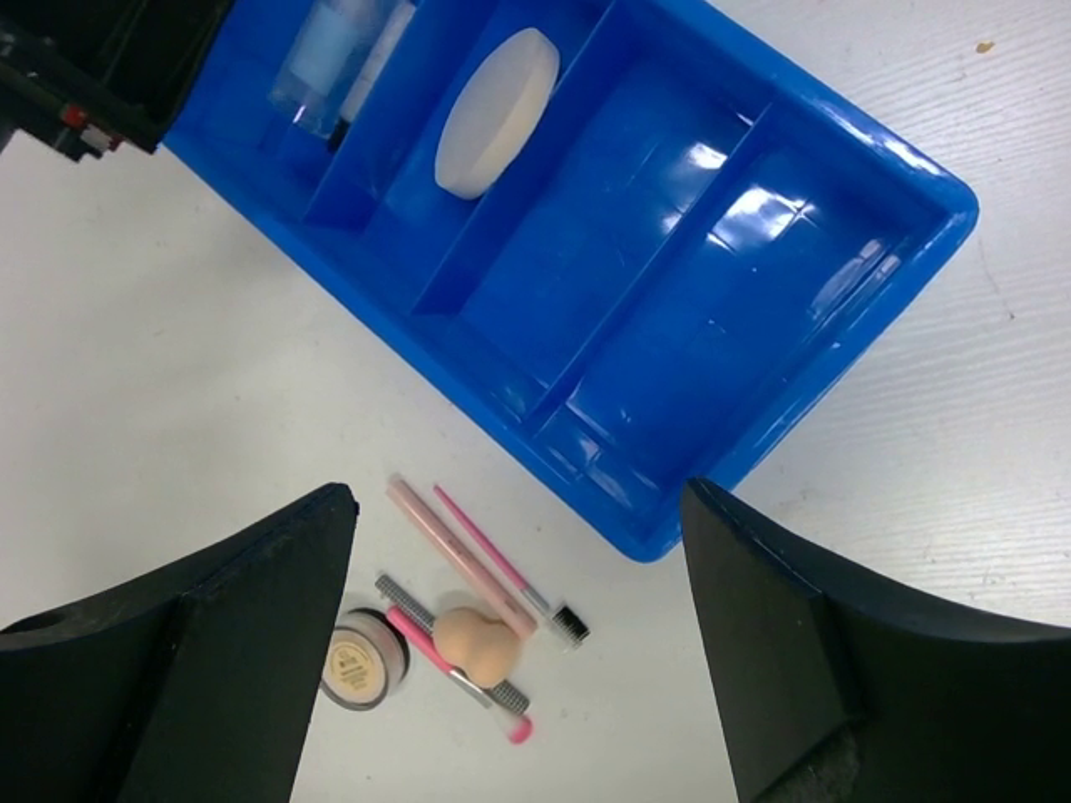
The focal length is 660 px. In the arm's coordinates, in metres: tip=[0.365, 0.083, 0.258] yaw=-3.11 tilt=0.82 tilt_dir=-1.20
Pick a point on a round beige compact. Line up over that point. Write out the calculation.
Round beige compact: pixel (365, 668)
Spot straight below the gripper: (670, 395)
Offset right in the picture ≈ -0.195 m
Offset up in the picture ≈ -0.184 m
Picture right, in the arm's axes = (cos(yaw), sin(yaw)) = (cos(-3.11), sin(-3.11)) = (-1.000, -0.032)
Picture up, in the arm's axes = (-sin(yaw), cos(yaw)) = (0.032, -1.000)
Move = offset right · picture right + offset up · picture up = -0.195 · (-1.000, -0.032) + (-0.184) · (0.032, -1.000) = (0.189, 0.190) m
Goal = tip + move = (0.365, 0.083) + (0.189, 0.190) = (0.554, 0.273) m
Distance to move = √(0.189² + 0.190²) = 0.268 m
Lined up to begin with (within 0.02 m)? 0.268 ≥ 0.02, so no
